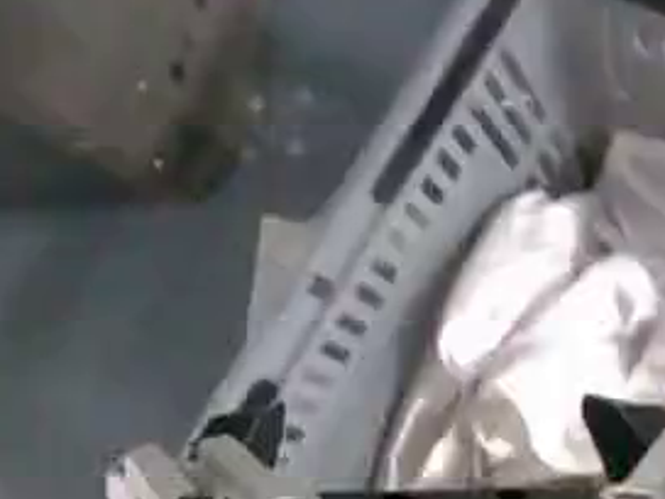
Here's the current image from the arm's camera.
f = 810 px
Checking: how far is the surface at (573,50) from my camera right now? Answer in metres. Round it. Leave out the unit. 0.50
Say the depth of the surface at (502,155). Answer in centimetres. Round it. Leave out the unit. 51
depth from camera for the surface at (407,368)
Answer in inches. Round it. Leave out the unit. 20
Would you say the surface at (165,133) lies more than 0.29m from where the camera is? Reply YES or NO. YES
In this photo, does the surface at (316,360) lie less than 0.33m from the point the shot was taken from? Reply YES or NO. NO
